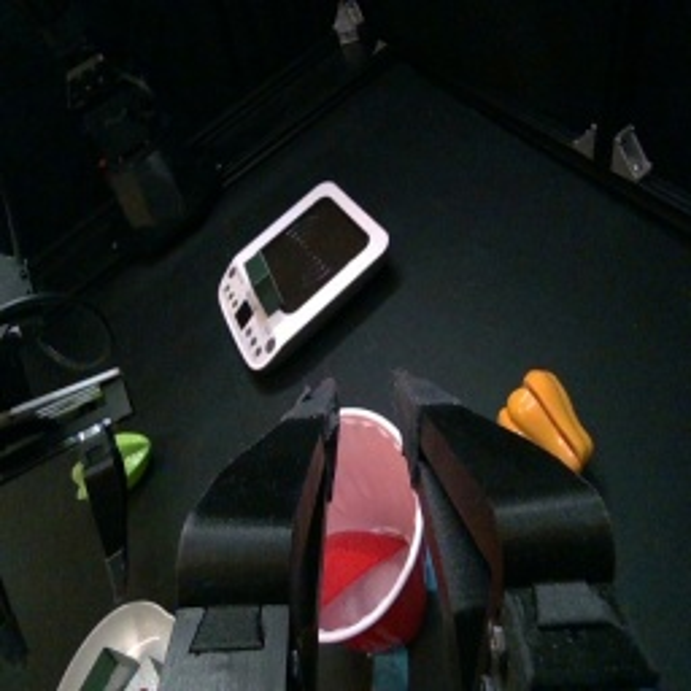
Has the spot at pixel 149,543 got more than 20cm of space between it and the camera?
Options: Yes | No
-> Yes
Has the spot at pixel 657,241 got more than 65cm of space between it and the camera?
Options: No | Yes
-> No
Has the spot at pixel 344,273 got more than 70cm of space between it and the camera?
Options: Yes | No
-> No
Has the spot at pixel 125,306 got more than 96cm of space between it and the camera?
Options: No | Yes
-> No
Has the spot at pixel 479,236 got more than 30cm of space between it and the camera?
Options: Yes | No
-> Yes
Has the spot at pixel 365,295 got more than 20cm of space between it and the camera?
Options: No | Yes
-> Yes
